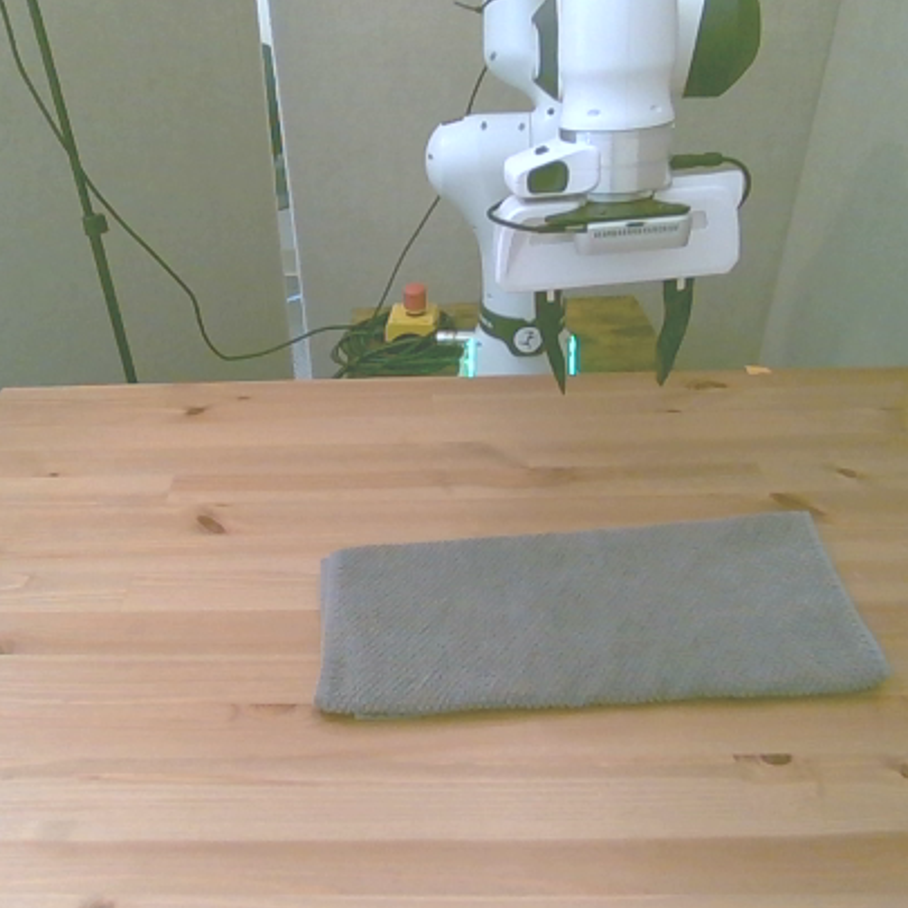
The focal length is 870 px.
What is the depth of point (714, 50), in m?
0.683
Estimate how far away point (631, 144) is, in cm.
63.8
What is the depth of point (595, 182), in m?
0.655
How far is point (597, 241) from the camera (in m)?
0.698
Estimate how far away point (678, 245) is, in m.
0.700
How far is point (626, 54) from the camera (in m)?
0.610
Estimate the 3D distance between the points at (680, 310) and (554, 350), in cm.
10.9
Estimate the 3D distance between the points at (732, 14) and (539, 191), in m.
0.205
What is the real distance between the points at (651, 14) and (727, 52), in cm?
11.9
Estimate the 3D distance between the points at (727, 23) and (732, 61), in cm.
2.9
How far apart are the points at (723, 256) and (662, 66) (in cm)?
16.3
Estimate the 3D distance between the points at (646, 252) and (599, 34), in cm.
17.2
